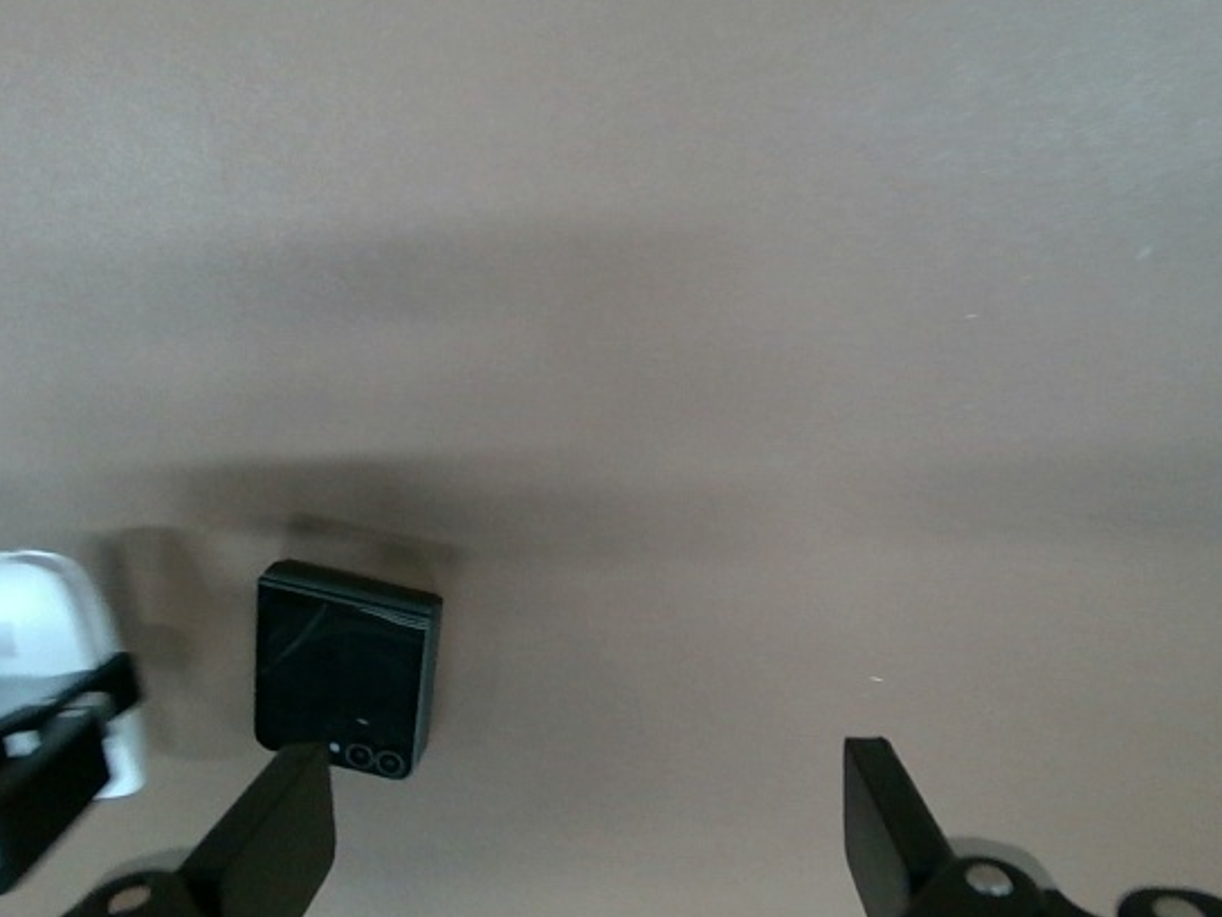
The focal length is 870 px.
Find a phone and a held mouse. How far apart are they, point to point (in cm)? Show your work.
Phone: at (351, 664), depth ≈ 34.8 cm
Held mouse: at (21, 652), depth ≈ 33.9 cm
Difference across the image ≈ 12.8 cm
Depth difference = 34.8 - 33.9 = 0.9 cm
Distance = √(difference across the image² + depth difference²) = √(12.8² + 0.9²) = 12.8 cm
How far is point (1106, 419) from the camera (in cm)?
30.3
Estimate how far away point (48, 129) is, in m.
0.317
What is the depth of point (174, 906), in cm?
10.2
